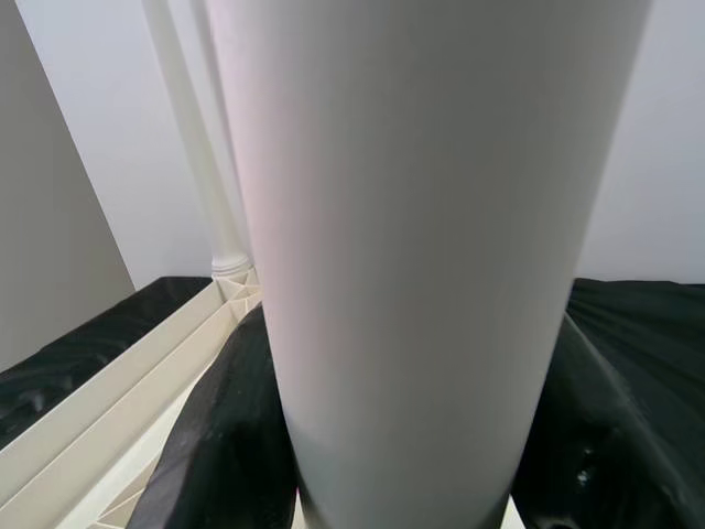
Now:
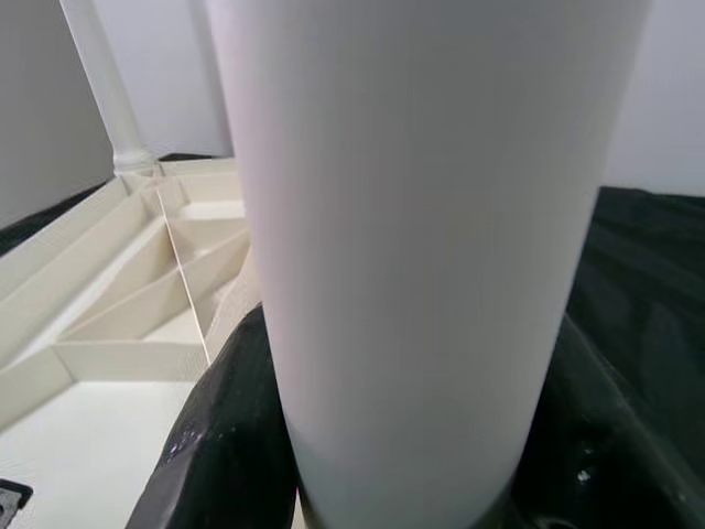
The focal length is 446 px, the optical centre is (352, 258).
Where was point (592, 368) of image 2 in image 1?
on the gripper
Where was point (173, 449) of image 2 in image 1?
on the gripper
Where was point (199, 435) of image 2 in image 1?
on the gripper
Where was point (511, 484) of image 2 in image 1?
on the gripper
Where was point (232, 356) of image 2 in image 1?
on the gripper
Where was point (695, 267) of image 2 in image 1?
out of view
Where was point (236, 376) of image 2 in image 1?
on the gripper
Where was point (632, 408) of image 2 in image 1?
on the gripper
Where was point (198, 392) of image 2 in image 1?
on the gripper
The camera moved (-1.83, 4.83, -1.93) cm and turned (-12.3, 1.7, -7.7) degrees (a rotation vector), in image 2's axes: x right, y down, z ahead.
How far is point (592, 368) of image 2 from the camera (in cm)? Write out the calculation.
Same point in image 1: it moves with the camera, so can't triangulate
Estimated depth ≈ 6.2 cm
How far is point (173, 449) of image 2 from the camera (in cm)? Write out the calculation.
Same point in image 1: it moves with the camera, so can't triangulate
Estimated depth ≈ 5.7 cm
